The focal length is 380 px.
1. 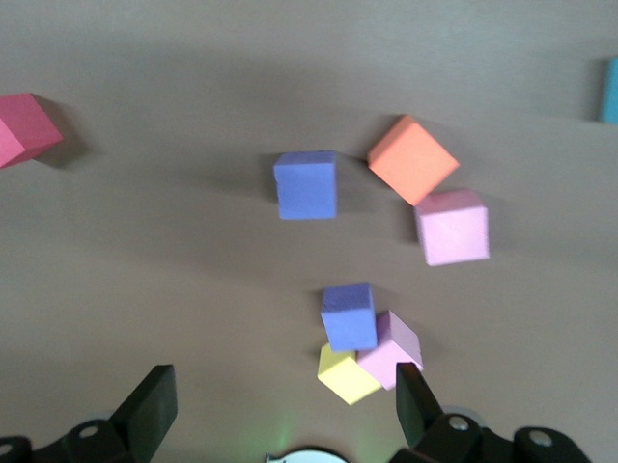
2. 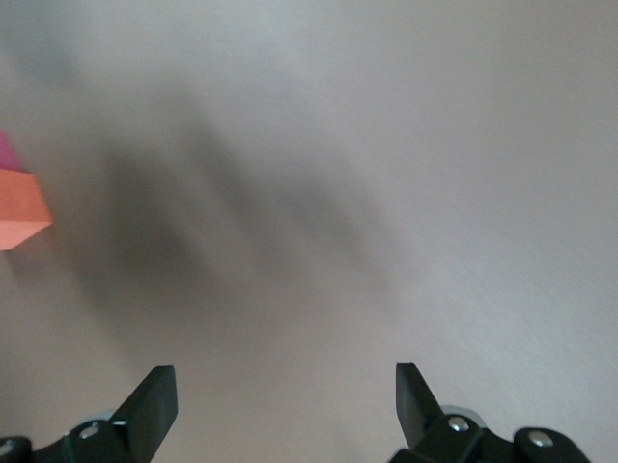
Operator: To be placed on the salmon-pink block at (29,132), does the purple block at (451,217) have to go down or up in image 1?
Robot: up
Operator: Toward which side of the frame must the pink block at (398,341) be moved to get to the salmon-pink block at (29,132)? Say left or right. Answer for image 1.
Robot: left
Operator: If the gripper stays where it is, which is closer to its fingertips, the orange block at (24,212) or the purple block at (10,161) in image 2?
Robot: orange block
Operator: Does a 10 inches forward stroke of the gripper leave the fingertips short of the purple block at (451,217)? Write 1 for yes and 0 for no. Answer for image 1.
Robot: 0
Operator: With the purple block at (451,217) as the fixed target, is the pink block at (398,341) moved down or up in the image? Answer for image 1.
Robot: up
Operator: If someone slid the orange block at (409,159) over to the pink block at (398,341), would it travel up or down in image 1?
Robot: down
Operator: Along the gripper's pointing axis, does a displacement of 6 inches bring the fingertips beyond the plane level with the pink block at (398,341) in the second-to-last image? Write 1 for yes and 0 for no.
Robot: 0
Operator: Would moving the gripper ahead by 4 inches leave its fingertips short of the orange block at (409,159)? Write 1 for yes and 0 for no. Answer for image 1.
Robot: 1
